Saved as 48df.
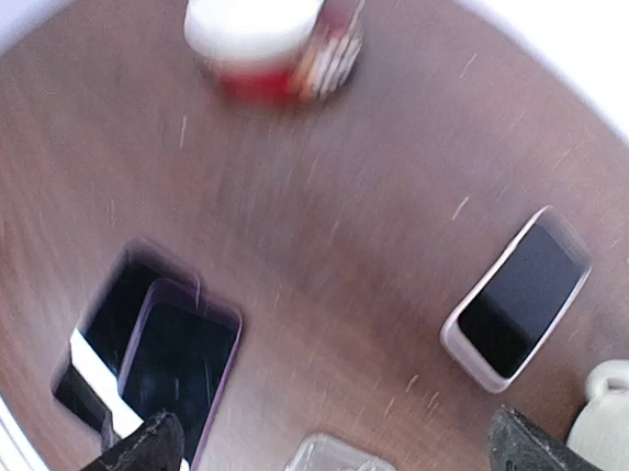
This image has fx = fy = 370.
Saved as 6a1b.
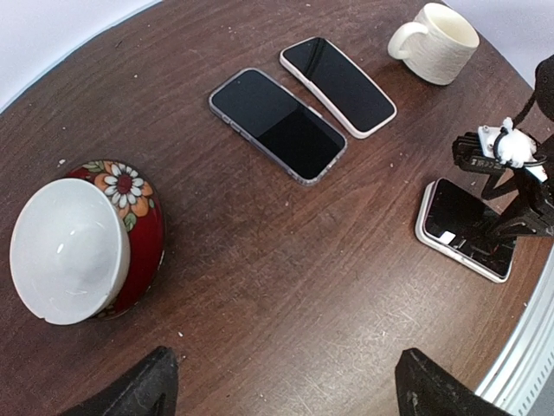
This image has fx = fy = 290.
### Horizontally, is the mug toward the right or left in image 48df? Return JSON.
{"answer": "right"}

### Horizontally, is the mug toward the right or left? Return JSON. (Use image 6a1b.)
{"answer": "right"}

